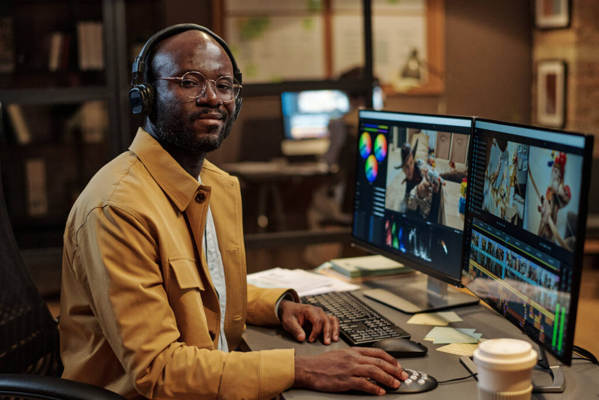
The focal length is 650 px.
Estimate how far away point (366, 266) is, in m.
2.020
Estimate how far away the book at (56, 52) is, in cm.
450.8
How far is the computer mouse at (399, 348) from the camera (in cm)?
136.8
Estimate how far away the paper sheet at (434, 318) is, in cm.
160.4
